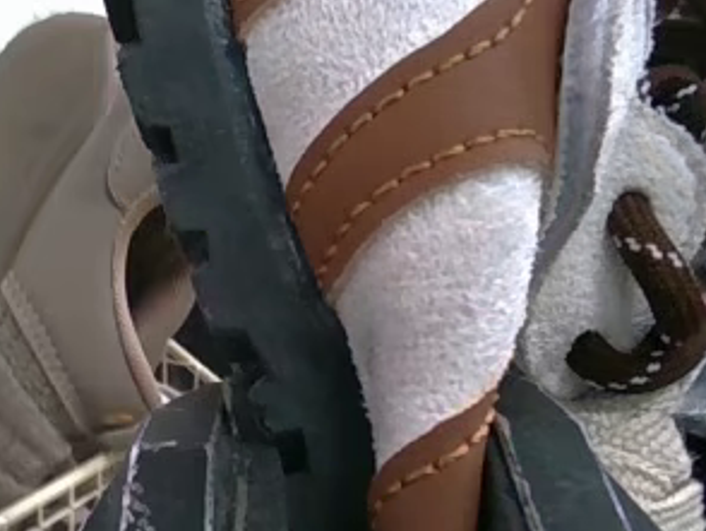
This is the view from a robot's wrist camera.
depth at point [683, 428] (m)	0.139
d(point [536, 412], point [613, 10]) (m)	0.033
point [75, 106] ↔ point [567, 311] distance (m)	0.161
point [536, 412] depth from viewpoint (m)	0.081
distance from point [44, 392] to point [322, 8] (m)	0.165
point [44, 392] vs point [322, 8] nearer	point [322, 8]
